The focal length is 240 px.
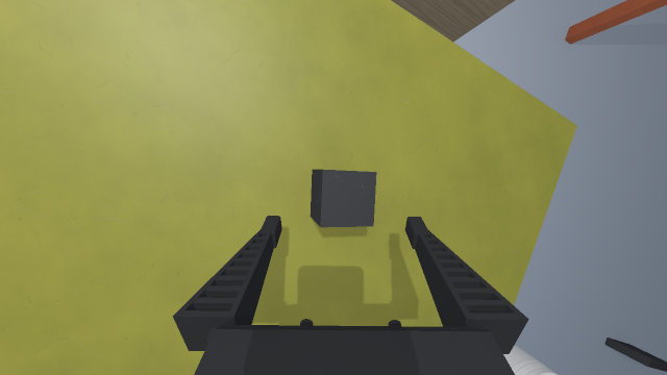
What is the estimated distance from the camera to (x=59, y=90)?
0.557ft

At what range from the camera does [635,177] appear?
1.638m

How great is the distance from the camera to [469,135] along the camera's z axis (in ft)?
0.866

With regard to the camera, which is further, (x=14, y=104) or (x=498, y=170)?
(x=498, y=170)

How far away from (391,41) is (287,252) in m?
0.220

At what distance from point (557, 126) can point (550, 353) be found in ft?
6.565

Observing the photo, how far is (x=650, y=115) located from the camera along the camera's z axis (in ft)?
5.360

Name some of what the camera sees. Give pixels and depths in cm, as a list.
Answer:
- cube (343, 198): 18.5 cm

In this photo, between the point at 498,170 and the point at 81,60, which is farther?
the point at 498,170

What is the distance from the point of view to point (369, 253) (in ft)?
0.795

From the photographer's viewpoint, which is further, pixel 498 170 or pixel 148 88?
pixel 498 170

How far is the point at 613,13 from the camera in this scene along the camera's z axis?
47.04 inches

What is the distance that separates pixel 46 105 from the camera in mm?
168

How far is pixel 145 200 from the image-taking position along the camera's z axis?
188mm

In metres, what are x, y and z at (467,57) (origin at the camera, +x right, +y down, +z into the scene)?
(0.140, -0.136, 0.256)

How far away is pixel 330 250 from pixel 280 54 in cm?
17.8

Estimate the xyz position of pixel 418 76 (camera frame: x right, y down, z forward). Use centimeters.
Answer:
(8.4, -11.0, 24.2)

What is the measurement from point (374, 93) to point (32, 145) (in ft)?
0.854
